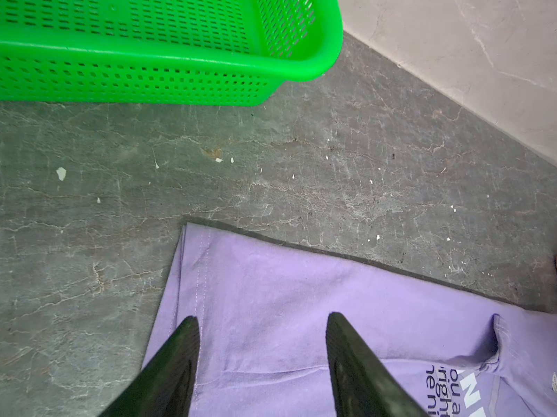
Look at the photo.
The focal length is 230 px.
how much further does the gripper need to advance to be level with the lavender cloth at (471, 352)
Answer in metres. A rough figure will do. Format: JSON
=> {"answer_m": 0.13}
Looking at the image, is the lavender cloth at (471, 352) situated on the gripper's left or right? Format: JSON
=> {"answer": "right"}
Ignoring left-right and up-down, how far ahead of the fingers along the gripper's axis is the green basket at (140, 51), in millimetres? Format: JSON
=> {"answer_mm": 99}
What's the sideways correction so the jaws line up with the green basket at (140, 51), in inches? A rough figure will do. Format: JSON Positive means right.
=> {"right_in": -3}
